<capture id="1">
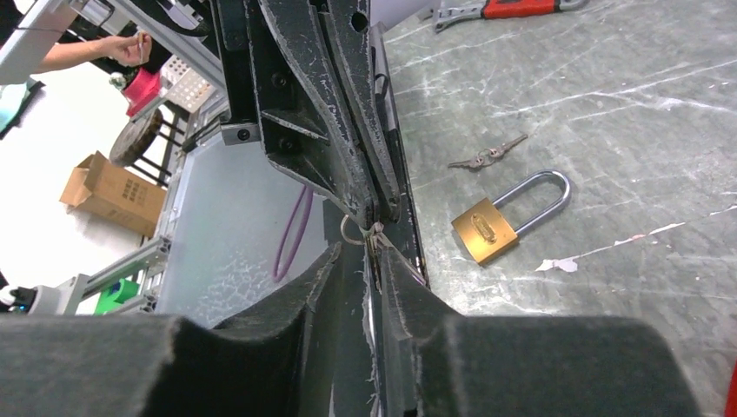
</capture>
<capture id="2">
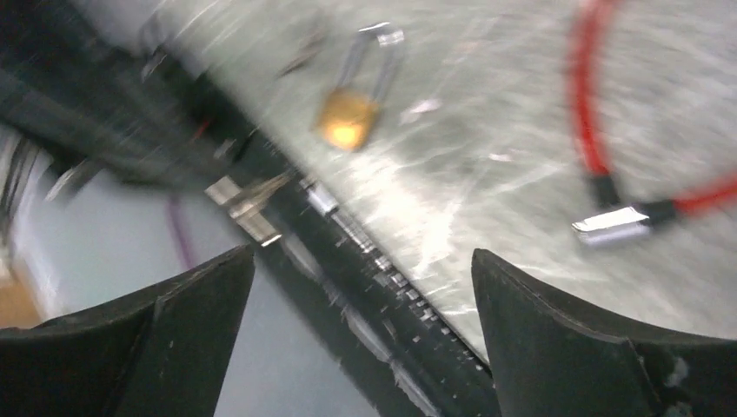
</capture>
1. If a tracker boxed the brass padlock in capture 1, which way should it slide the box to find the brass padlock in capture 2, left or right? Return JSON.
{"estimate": "left"}
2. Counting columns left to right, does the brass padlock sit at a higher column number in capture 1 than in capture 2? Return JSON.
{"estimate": "yes"}
